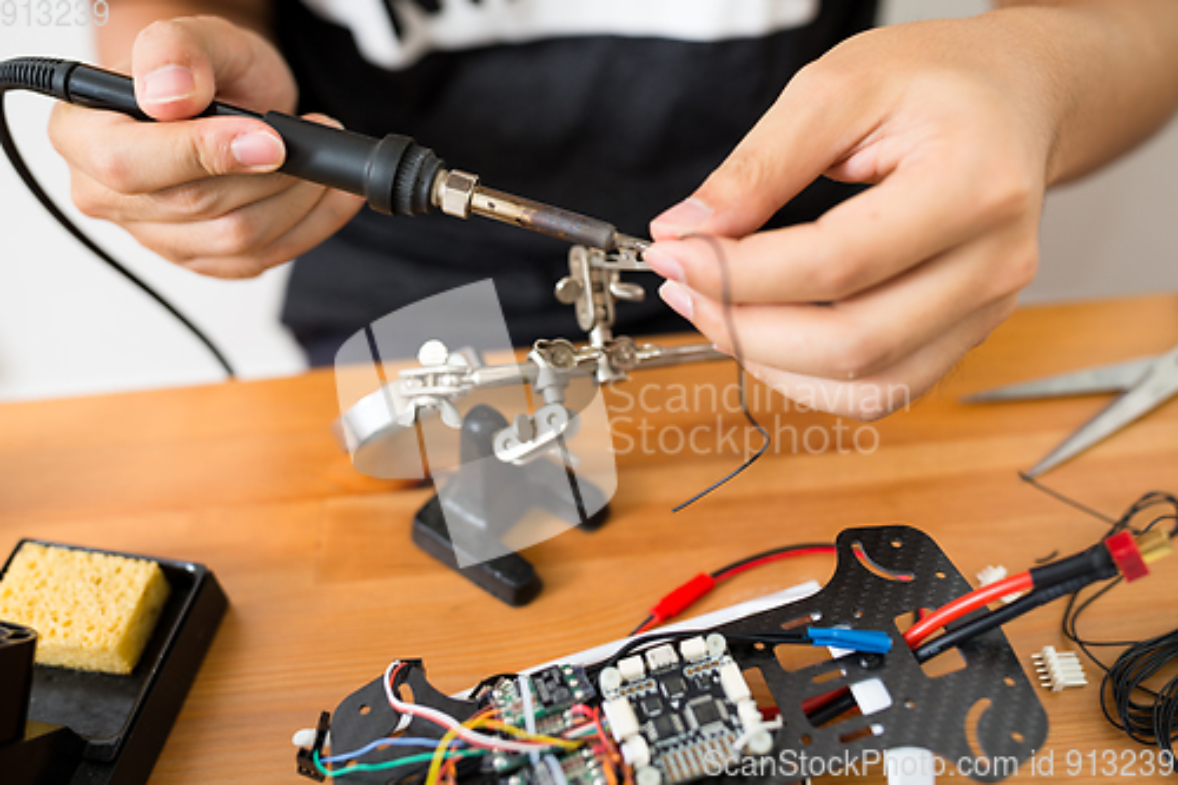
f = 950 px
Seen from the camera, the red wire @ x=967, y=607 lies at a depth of 0.31 meters.
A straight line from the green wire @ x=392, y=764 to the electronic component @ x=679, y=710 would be 0.09 meters long.
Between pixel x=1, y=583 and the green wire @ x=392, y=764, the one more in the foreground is the green wire @ x=392, y=764.
